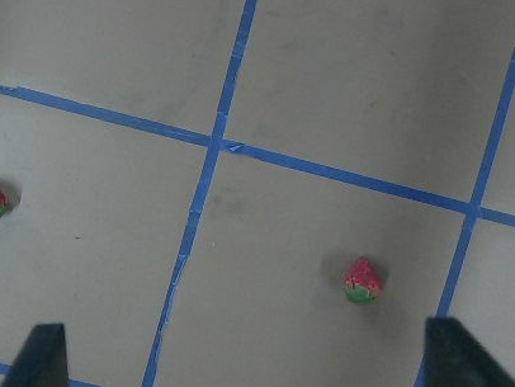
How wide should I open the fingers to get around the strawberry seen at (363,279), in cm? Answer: 3
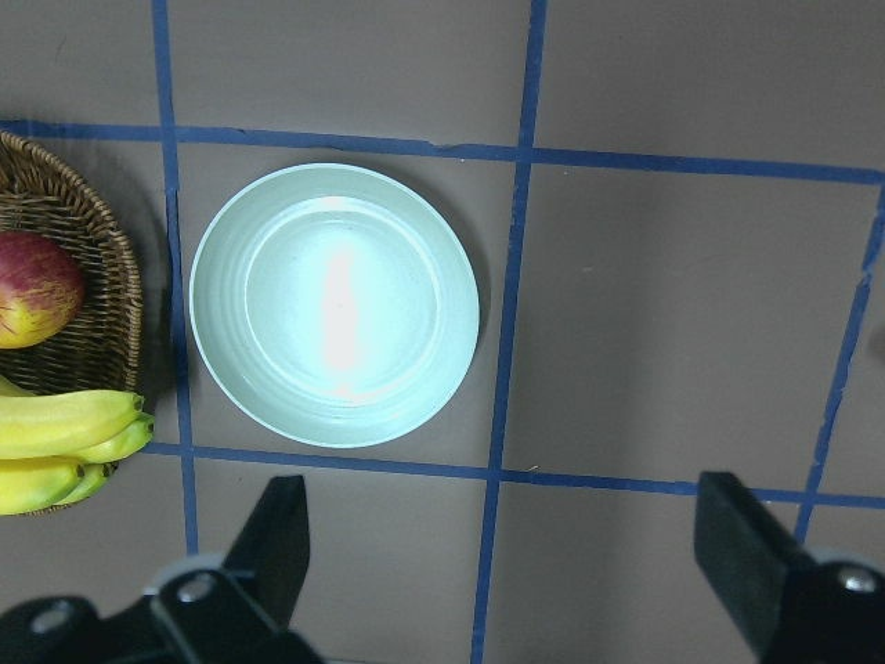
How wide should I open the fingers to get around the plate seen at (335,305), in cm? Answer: 20
